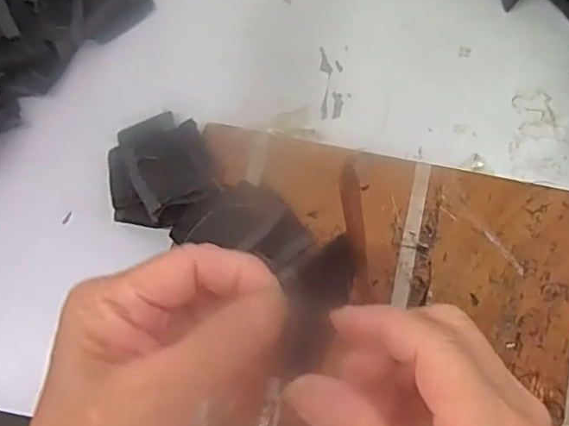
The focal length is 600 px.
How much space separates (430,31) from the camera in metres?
0.40

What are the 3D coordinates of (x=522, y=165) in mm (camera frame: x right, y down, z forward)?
(152, -31, 364)

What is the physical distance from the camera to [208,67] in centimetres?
41.1

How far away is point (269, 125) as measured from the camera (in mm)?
385

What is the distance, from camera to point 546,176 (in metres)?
0.36

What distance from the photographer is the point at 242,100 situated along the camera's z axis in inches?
15.76

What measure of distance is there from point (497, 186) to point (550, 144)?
0.05 metres

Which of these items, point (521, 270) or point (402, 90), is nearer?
point (521, 270)

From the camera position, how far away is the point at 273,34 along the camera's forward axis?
1.345 feet

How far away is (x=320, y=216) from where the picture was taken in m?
0.36

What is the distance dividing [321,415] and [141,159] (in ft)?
0.77

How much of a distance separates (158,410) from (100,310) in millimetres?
38

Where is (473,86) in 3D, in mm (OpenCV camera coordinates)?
(126, -84, 382)

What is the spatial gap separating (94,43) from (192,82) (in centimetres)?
7.0

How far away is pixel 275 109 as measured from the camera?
0.39 metres

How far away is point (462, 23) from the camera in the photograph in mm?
393

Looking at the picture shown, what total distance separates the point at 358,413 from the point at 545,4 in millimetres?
325

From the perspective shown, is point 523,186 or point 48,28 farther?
point 48,28

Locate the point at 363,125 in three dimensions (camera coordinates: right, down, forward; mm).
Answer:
(53, -57, 384)

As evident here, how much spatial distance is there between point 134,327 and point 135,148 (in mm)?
192
